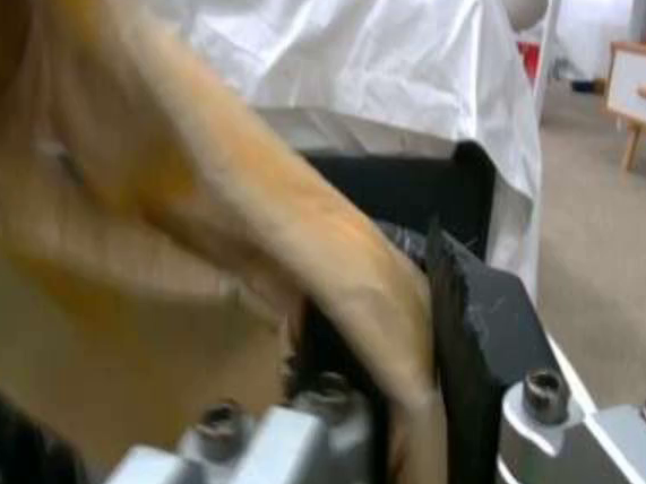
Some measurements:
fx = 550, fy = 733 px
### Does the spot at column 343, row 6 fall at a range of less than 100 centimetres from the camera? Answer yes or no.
Yes

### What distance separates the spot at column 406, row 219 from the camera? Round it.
74 centimetres or so.

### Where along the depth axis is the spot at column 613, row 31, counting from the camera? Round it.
Depth: 380 centimetres.

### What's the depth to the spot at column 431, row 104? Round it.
I'd estimate 66 centimetres.

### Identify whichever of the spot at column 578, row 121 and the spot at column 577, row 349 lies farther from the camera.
I'd go with the spot at column 578, row 121.

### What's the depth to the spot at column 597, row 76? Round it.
392 centimetres.

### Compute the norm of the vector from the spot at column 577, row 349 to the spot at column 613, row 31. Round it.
The distance is about 339 centimetres.

